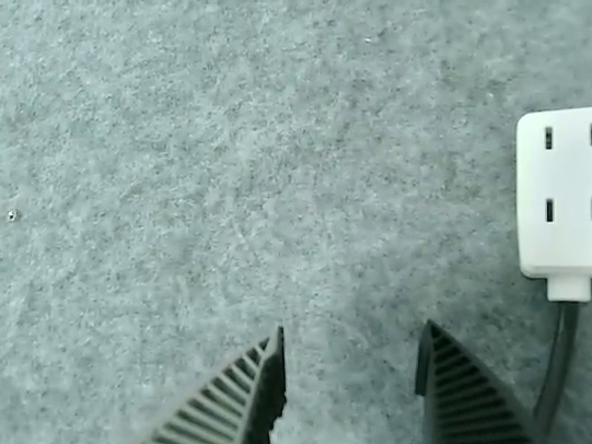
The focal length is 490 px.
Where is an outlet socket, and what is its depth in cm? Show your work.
Location: (571, 191)
Edge pixels: (572, 110), (575, 300)
Span in the image = sqrt((575 - 572)**2 + (300 - 110)**2) = 190 px
True span ~ 5.5 cm
Depth = focal length * true span / span in the image = 490 * 5.5 / 190 = 14.2 cm
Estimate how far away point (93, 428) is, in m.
0.181
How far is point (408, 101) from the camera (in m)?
0.190
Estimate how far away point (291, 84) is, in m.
0.207
